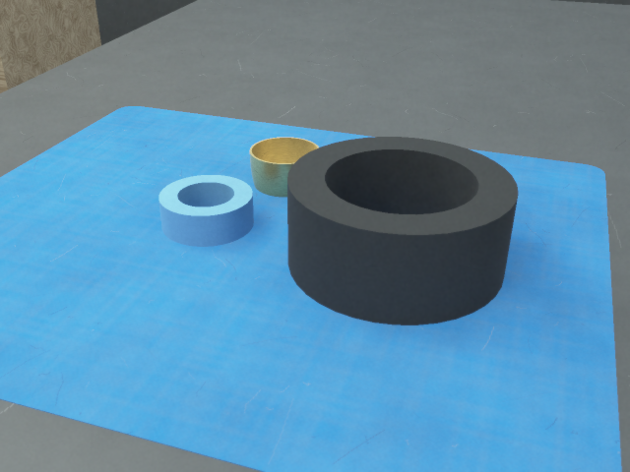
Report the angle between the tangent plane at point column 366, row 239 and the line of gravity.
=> Approx. 0°.
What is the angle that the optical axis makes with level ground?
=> Approx. 30°.
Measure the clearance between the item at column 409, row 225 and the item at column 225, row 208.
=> Approx. 29 millimeters.
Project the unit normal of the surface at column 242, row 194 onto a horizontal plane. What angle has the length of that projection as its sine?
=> Approx. 0°.
